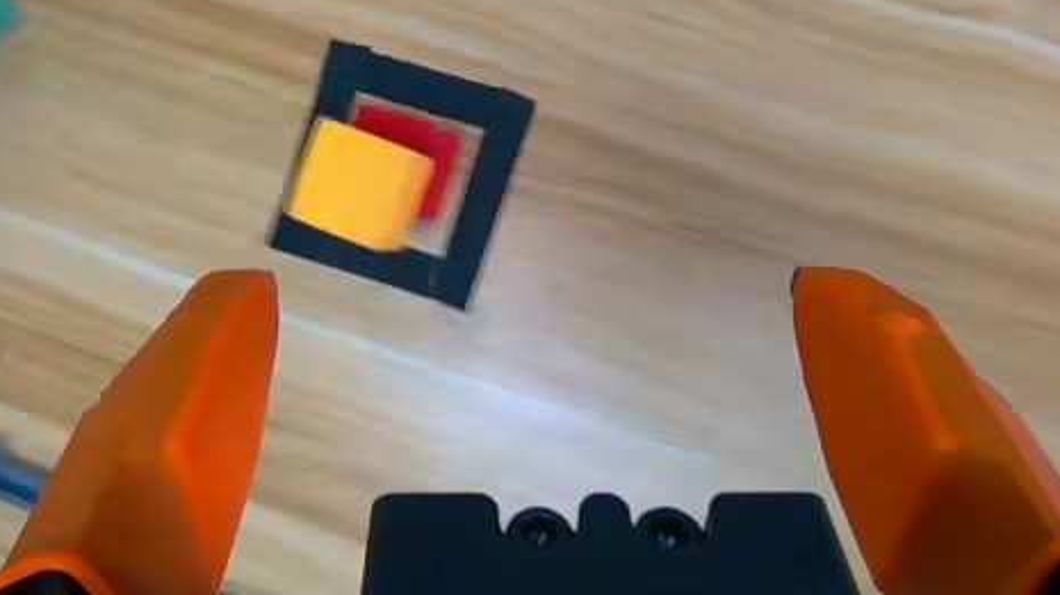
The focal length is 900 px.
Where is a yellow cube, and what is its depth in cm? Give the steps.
Location: (361, 185)
Edges: (340, 235), (377, 137)
Span in pixels = sqrt((377 - 340)**2 + (235 - 137)**2) = 105 px
Real span ~ 4.0 cm
Depth = focal length * real span / span in pixels = 900 * 4.0 / 105 = 34.3 cm
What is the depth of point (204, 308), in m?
0.125
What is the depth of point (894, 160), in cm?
38.7
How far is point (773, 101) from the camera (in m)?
0.393
